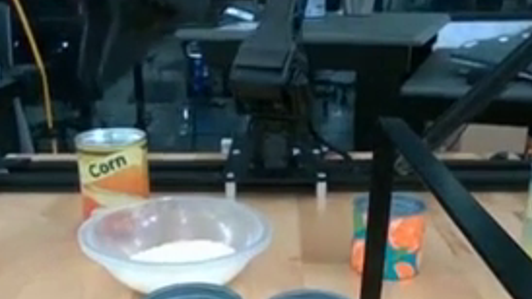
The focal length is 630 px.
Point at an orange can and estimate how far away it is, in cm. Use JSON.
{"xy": [111, 150], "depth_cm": 58.4}
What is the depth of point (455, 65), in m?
1.184
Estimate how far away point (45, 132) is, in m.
2.449
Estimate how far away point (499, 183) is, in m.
0.758
